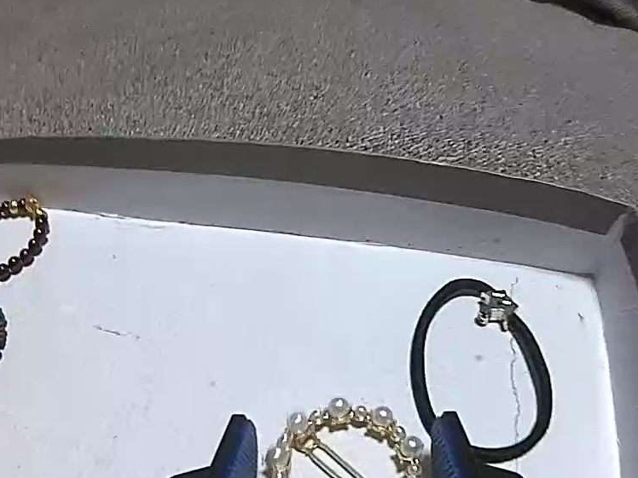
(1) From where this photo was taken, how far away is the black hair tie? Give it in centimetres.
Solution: 16.4
